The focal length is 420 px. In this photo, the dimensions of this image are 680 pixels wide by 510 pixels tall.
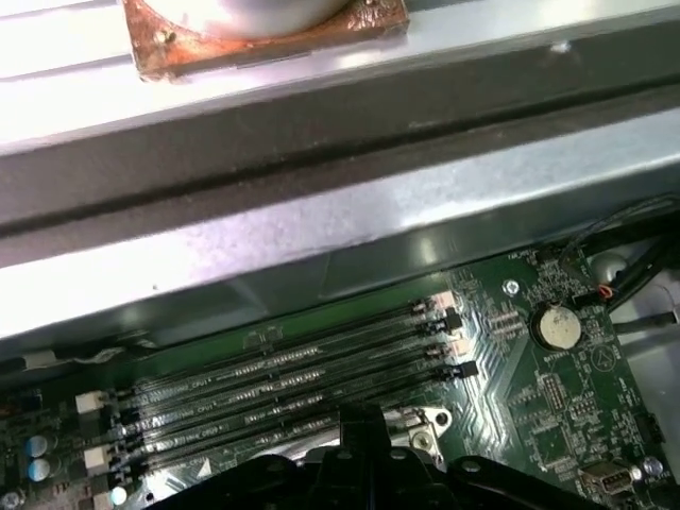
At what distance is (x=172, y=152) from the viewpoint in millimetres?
44

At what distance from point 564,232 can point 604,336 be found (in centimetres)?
5.4

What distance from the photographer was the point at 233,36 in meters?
0.232

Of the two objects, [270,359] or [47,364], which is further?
[270,359]

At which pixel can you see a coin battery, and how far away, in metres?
[559,326], 0.194 metres

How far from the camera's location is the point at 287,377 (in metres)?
0.183

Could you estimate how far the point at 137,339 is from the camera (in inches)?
6.86

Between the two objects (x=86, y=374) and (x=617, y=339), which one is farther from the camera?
(x=617, y=339)

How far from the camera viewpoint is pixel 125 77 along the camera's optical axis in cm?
23.1

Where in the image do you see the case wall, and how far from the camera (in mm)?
(320,202), 46 mm

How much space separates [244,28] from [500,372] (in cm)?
22.1

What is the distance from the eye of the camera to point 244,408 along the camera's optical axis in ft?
0.587

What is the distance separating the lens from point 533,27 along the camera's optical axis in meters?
0.260

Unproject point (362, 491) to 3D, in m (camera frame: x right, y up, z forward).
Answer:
(0.005, -0.051, 0.091)

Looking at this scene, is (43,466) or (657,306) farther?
(657,306)

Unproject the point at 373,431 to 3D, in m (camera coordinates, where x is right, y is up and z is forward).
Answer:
(0.011, -0.053, 0.129)

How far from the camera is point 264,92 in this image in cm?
23.7

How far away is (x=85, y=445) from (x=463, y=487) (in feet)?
0.453

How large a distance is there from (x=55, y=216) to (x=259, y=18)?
22.1 centimetres
